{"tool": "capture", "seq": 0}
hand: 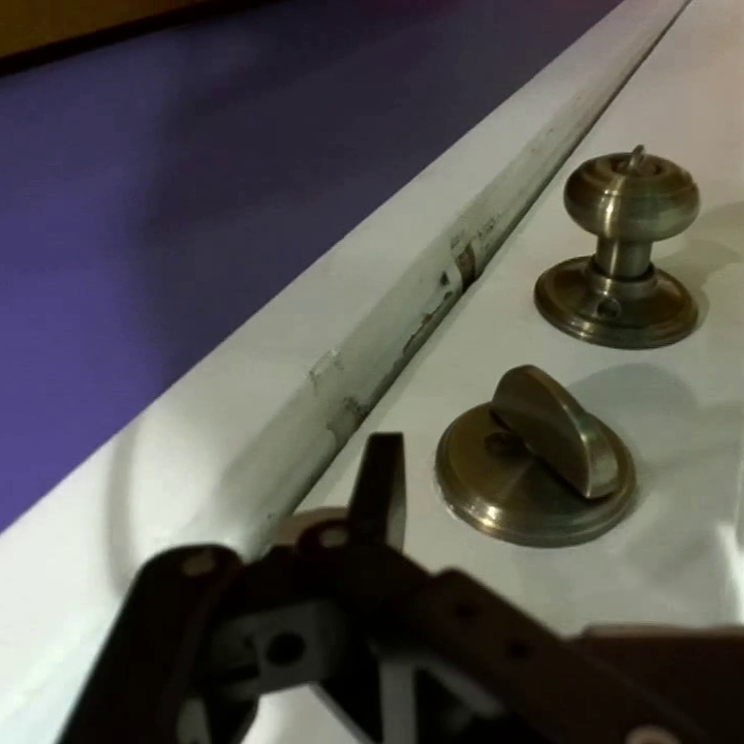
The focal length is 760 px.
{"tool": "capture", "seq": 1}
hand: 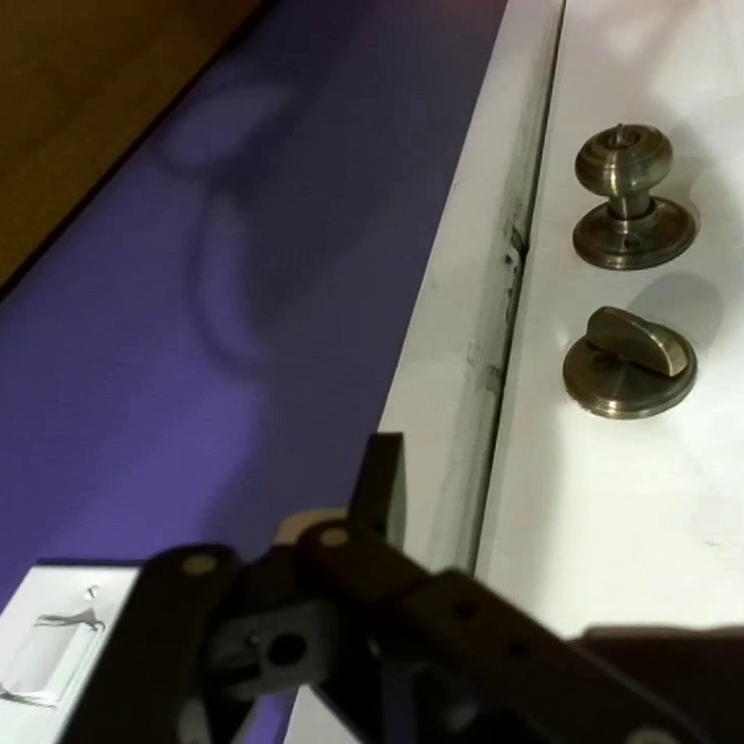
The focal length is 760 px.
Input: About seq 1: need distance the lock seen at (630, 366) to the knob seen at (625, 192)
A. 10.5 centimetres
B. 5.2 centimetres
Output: A.
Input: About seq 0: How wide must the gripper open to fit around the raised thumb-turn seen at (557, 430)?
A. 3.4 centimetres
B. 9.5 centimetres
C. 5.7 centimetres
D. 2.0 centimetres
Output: D.
